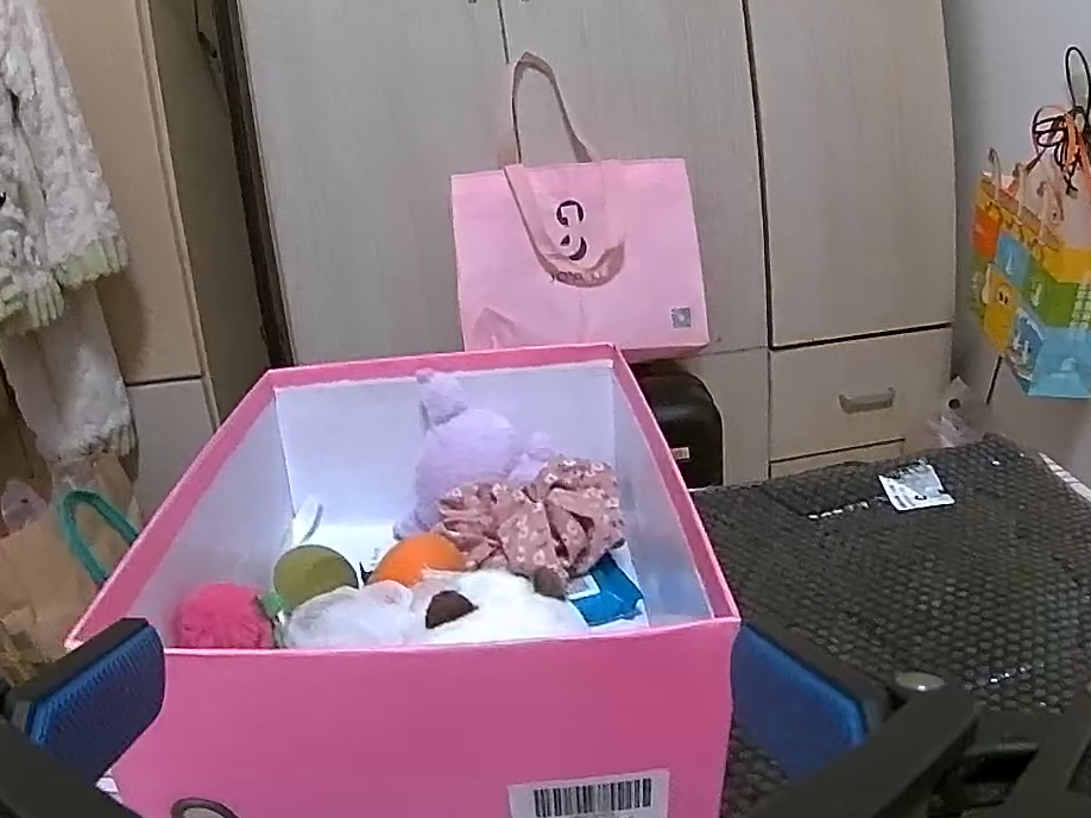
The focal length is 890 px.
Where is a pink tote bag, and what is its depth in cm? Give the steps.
Position in the image: (561, 252)
Edges: (453, 215), (690, 198)
Size in pixels = √((690 − 453)² + (215 − 198)²) = 238 px
Physical size ≈ 30.7 cm
Depth = focal length × physical size / size in pixels = 890 × 30.7 / 238 = 114.8 cm
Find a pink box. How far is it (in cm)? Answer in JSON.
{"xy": [416, 756], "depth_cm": 24.7}
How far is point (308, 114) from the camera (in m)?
1.14
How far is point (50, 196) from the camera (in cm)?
111.3
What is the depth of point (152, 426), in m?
1.41
